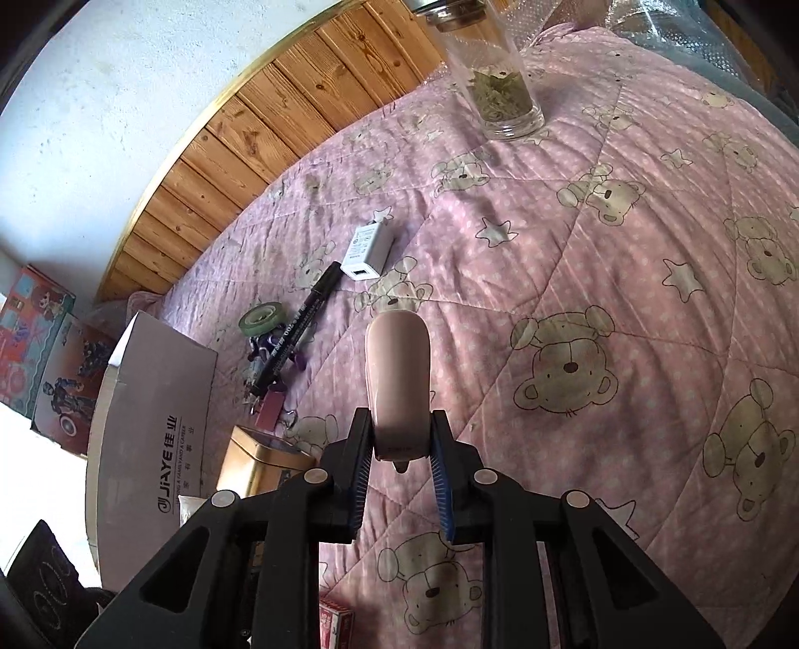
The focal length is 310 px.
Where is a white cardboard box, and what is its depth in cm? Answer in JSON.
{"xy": [148, 424], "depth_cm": 22.3}
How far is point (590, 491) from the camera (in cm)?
10.4
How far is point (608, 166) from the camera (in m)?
0.163
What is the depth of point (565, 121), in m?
0.205
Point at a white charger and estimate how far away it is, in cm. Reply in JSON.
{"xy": [364, 260], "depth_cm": 22.4}
